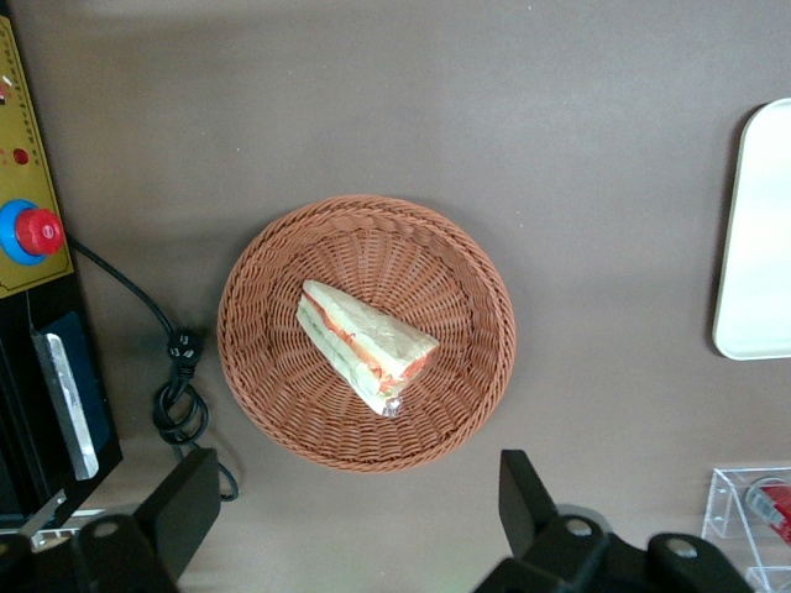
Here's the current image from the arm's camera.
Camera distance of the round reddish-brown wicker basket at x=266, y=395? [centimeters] Approximately 51.7 centimeters.
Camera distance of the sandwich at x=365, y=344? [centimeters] Approximately 42.9 centimeters.
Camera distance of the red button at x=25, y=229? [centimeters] Approximately 41.4 centimeters.
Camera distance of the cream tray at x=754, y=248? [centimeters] Approximately 49.5 centimeters.
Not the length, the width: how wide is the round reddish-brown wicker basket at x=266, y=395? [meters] About 0.295 meters, judging by the image.
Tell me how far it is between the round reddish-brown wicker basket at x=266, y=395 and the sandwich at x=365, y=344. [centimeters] Around 15.6 centimeters, point to point.
